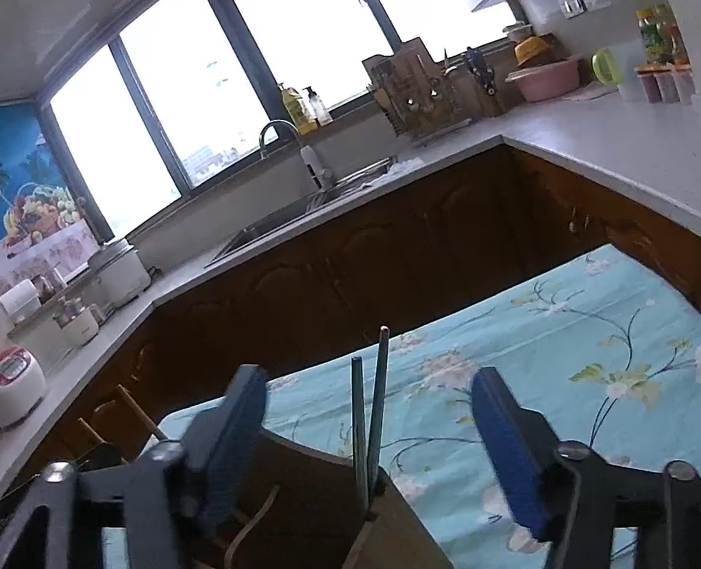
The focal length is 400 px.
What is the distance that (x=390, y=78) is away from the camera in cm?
136.6

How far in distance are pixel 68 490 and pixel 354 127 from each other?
1.695 metres

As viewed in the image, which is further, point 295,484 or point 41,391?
point 41,391

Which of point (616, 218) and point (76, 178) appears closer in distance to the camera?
point (616, 218)

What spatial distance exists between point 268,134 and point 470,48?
930 millimetres

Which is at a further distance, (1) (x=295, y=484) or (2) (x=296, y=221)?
(2) (x=296, y=221)

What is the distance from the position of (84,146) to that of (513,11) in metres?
2.302

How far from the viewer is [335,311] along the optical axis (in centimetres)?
131.3

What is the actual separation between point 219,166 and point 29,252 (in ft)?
3.493

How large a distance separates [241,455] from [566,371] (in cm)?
31.4

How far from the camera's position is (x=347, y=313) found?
1311mm

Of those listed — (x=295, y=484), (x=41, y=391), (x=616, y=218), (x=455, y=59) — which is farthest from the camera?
(x=455, y=59)

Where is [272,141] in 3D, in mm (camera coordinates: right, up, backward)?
(-344, 623, -1656)

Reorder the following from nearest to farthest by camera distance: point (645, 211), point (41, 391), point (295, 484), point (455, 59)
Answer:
point (295, 484) → point (645, 211) → point (41, 391) → point (455, 59)

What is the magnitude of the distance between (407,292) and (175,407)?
0.920 m

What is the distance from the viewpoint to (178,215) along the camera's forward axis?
6.009 ft

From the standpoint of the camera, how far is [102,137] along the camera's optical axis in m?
1.772

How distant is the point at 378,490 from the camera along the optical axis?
0.539 ft

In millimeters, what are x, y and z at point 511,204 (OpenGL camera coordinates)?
(479, 237, -1106)

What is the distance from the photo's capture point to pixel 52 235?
1.624 m

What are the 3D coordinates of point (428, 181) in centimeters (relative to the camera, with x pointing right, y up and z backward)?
(22.6, 29.8, -111.7)

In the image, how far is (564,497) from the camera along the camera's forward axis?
6.0 centimetres

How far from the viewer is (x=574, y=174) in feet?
2.147
